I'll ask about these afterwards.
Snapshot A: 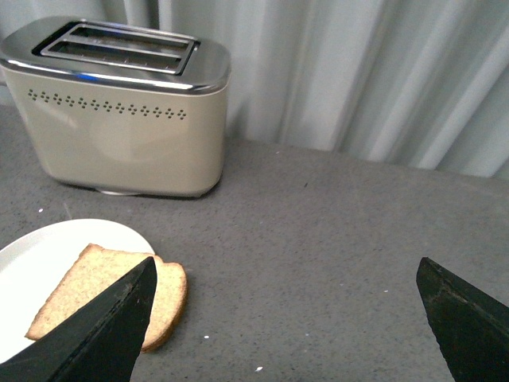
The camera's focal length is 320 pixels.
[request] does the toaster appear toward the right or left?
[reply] left
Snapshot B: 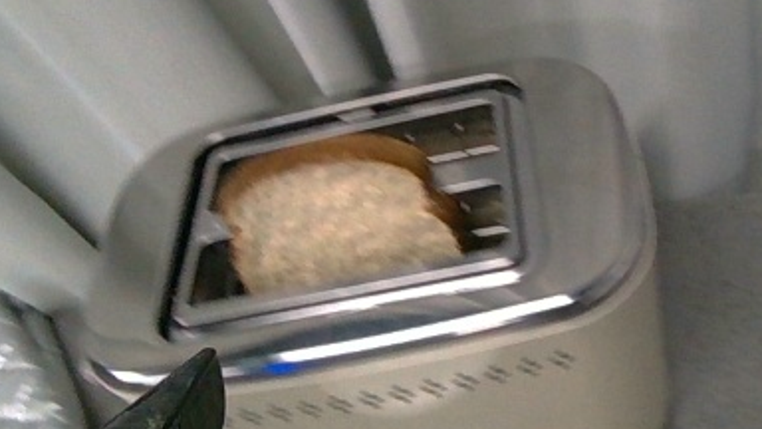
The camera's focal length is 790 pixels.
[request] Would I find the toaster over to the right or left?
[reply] right
